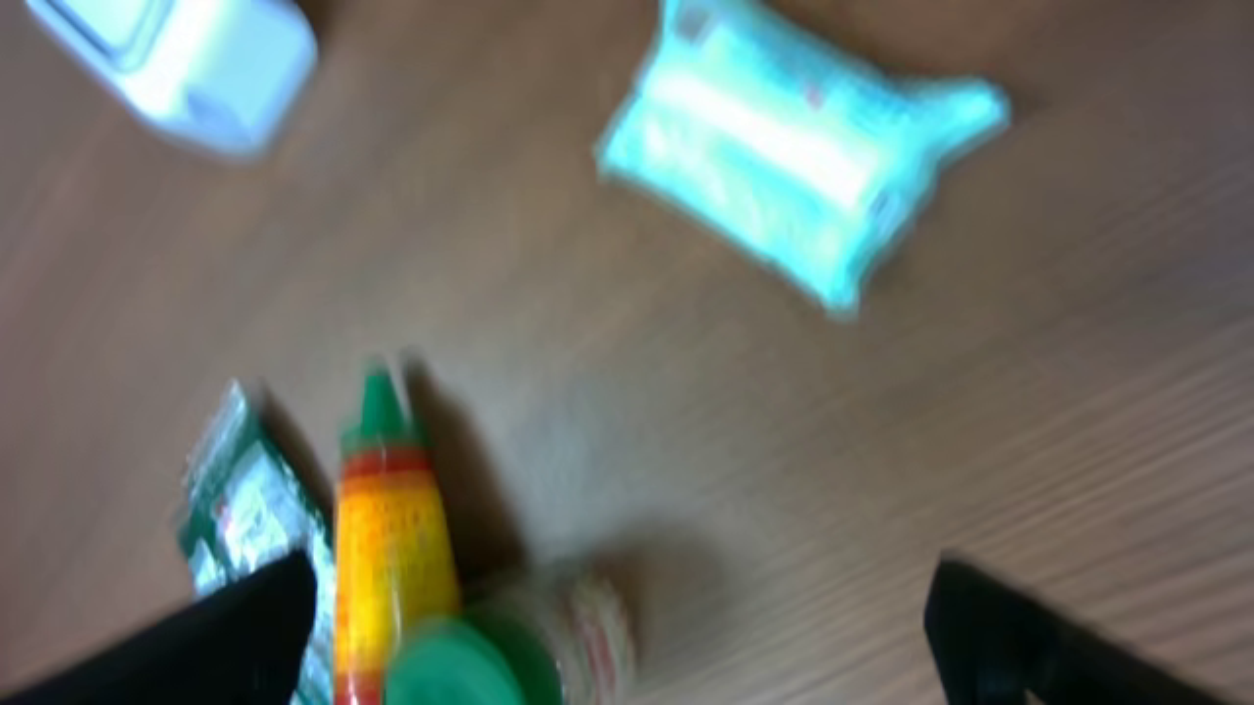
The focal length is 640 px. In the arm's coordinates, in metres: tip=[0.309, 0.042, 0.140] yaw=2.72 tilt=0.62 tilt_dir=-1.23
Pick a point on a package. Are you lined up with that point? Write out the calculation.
Package: pixel (769, 134)
Where the gripper would land, going straight down: (810, 447)
Offset right in the picture ≈ -0.008 m
Offset up in the picture ≈ 0.108 m
Picture right, in the arm's axes = (cos(yaw), sin(yaw)) = (cos(2.72), sin(2.72)) = (-0.912, 0.409)
Picture up, in the arm's axes = (-sin(yaw), cos(yaw)) = (-0.409, -0.912)
Move = offset right * picture right + offset up * picture up = -0.008 * (-0.912, 0.409) + 0.108 * (-0.409, -0.912) = (-0.037, -0.102) m
Goal = tip + move = (0.309, 0.042) + (-0.037, -0.102) = (0.272, -0.060) m
Distance to move = sqrt((-0.037)^2 + (-0.102)^2) = 0.109 m
Lined up (within 0.02 m)? 0.109 >= 0.02, so no
